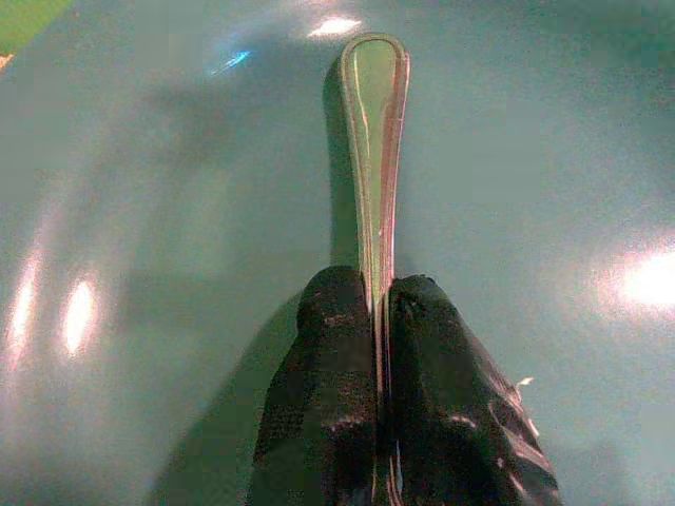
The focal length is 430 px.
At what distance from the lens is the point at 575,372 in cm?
9.5

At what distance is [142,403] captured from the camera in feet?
0.319

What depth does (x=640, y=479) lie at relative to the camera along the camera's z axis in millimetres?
86

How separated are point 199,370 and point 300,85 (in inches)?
3.05

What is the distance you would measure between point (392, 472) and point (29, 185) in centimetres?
10.3

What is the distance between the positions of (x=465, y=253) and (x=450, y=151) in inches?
1.09

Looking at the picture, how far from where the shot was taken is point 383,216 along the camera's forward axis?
10.4 centimetres

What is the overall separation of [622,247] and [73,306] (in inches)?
5.11

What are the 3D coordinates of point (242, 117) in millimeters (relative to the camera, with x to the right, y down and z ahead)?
(-26, -35, 114)

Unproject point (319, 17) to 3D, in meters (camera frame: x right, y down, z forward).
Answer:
(-0.006, -0.063, 0.116)

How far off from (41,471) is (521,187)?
12.5 centimetres

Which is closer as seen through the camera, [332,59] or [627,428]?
[627,428]

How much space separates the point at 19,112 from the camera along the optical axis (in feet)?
0.334

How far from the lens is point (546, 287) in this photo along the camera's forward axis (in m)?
0.101

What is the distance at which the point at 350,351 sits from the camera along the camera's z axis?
7.0 centimetres

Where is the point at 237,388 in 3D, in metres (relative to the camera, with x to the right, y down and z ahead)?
(-0.023, 0.032, 0.098)

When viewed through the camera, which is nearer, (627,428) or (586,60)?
(627,428)

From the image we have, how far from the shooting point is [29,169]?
0.332ft

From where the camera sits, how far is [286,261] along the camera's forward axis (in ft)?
0.347
